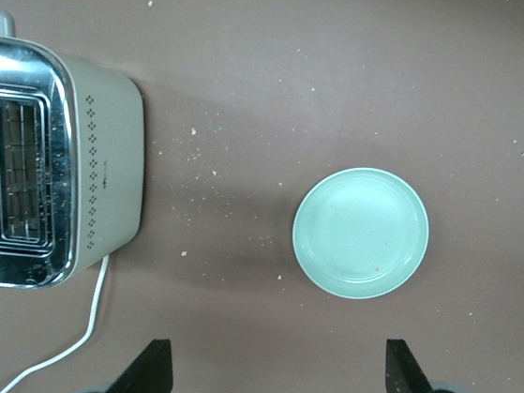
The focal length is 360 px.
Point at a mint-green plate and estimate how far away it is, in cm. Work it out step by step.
Pixel: (361, 224)
Endpoints: (292, 233), (427, 233)
Size in pixels = 427 - 292 = 135 px
Actual size ≈ 19.8 cm
Distance from the camera = focal length · actual size / size in pixels = 360 · 19.8 / 135 = 52.8 cm
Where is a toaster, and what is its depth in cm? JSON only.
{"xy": [71, 125], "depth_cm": 34.7}
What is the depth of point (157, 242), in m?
0.555
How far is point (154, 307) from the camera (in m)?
0.577
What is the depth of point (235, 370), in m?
0.600
